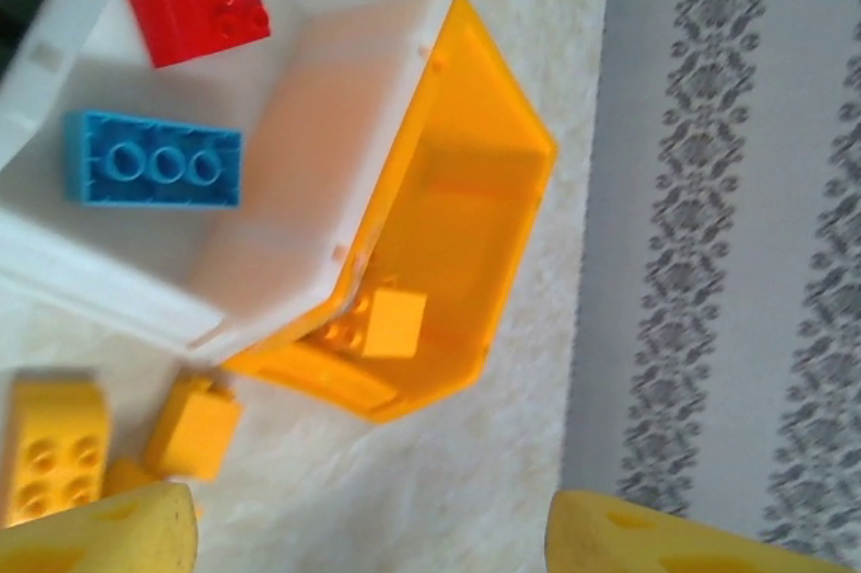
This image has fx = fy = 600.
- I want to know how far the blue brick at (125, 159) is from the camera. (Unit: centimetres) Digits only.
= 21.3
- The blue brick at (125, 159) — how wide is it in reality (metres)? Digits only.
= 0.031
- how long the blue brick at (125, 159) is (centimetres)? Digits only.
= 6.5
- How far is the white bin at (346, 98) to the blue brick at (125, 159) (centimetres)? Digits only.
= 9.0
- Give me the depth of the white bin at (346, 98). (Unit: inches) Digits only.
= 9.6
